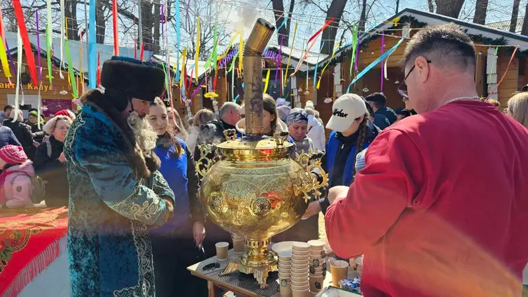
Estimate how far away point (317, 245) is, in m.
1.636
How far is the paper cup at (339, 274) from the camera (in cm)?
160.0
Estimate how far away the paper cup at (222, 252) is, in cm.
193.0
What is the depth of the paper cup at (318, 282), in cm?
158.7
